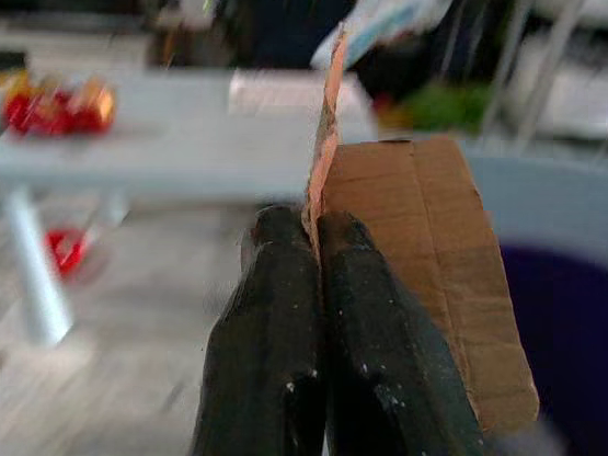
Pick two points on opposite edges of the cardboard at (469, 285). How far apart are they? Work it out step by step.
Physical size ≈ 8.8 cm
Edge pixels: (366, 143), (530, 370)
Apparent size = √((530 - 366)² + (370 - 143)²) = 280 px
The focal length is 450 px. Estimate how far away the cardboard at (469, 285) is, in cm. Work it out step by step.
Distance = focal length · physical size / apparent size = 450 · 8.8 / 280 = 14.1 cm
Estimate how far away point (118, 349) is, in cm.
100.3
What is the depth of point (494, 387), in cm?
10.8
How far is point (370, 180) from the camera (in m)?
0.154
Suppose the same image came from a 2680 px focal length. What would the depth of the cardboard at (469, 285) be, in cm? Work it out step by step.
Distance = focal length · physical size / apparent size = 2680 · 8.8 / 280 = 84.2 cm
